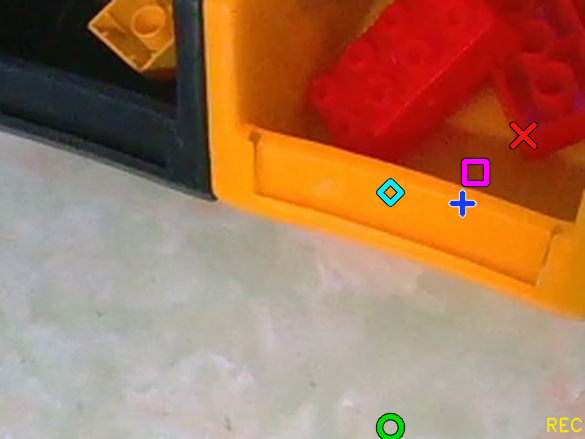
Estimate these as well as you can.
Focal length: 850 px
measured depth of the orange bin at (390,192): 23.9 centimetres
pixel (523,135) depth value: 25.5 centimetres
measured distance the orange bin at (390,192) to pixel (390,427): 7.5 centimetres
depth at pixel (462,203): 22.9 centimetres
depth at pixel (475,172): 27.3 centimetres
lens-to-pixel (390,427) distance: 26.1 centimetres
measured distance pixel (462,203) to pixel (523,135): 4.2 centimetres
